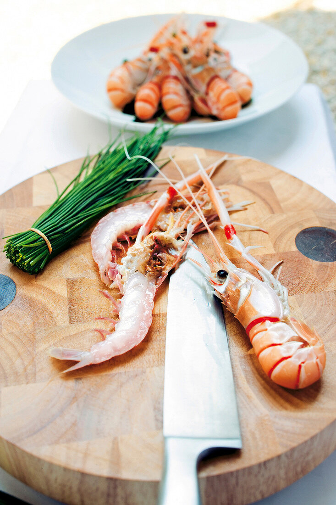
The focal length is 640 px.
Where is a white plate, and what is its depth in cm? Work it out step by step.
Location: (136, 32)
Edge pixels: (51, 66), (307, 66)
Apparent span = 307 - 51 = 256 px
True span ≈ 29.2 cm
Distance from the camera = focal length · true span / apparent span = 640 · 29.2 / 256 = 73.0 cm
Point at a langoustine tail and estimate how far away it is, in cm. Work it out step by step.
Location: (123, 328)
Edge pixels: (64, 370), (155, 289)
Apparent span = √((155 - 64)² + (370 - 289)²) = 122 px
True span ≈ 8.3 cm
Distance from the camera = focal length · true span / apparent span = 640 · 8.3 / 122 = 43.5 cm
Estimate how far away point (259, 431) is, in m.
0.392
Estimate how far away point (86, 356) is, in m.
0.421
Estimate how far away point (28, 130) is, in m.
0.694
